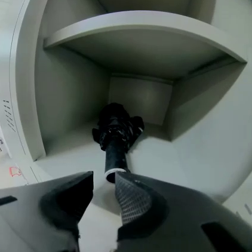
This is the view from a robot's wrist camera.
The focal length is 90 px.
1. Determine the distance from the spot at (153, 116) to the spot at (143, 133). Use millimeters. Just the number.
156
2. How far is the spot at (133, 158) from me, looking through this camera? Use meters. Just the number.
0.177
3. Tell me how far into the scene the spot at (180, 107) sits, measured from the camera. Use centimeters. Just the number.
27.3
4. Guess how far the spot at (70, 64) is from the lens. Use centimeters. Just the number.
16.0
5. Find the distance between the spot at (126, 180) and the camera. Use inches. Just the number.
3.1
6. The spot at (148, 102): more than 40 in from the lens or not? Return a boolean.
False
